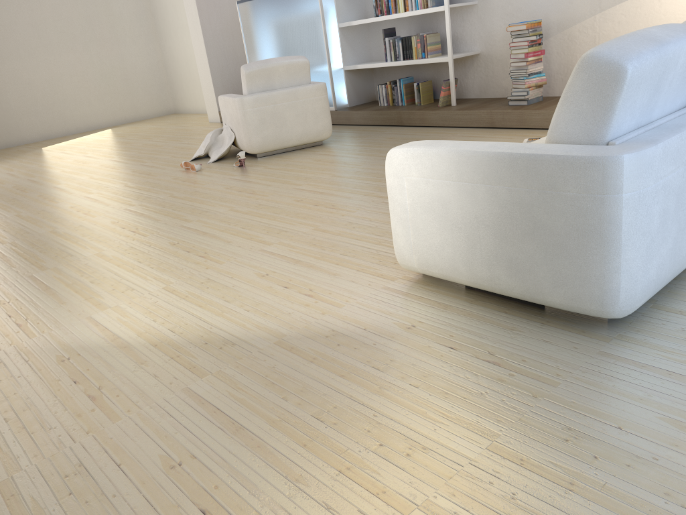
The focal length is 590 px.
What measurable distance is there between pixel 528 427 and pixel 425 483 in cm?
32

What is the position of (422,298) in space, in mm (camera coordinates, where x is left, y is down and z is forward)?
(-302, 157, 2258)

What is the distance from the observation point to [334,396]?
1725 millimetres

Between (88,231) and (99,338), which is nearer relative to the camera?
(99,338)

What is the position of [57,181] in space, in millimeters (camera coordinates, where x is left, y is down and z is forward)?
(2857, -762, 5954)

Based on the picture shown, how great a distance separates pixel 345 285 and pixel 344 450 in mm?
1046

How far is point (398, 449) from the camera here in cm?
147

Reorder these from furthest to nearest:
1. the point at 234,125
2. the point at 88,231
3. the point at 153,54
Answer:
the point at 153,54, the point at 234,125, the point at 88,231

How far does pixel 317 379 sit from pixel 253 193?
2.65m

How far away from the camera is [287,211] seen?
369 centimetres

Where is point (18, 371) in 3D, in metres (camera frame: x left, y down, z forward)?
(1.18, 0.41, 2.16)

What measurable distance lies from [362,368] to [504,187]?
0.72 m

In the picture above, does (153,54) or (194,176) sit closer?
(194,176)

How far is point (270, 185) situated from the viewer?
4447 millimetres

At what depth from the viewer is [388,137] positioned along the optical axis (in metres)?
5.66

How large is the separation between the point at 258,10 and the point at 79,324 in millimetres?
5931

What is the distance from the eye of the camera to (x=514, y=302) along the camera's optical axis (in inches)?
83.7

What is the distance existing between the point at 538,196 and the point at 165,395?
1.30m

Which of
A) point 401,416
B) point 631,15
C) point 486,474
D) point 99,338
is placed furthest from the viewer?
point 631,15

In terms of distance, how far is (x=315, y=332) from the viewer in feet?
6.96

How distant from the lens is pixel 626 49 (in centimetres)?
169

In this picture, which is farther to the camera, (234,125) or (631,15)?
(234,125)

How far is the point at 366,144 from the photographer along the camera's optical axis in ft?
18.0
